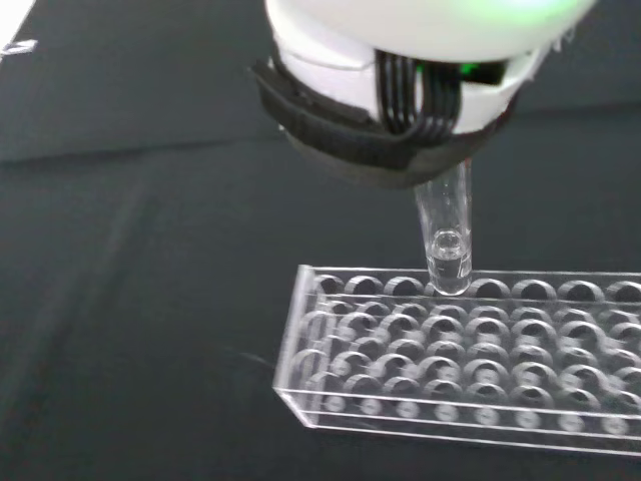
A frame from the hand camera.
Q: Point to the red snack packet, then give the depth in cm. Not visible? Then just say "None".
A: None
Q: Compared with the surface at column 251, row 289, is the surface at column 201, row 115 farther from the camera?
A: yes
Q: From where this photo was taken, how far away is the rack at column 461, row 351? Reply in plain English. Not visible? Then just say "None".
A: The rack at column 461, row 351 sits about 40.1 cm away.
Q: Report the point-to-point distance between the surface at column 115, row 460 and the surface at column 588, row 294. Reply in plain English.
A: They're about 33.5 cm apart.
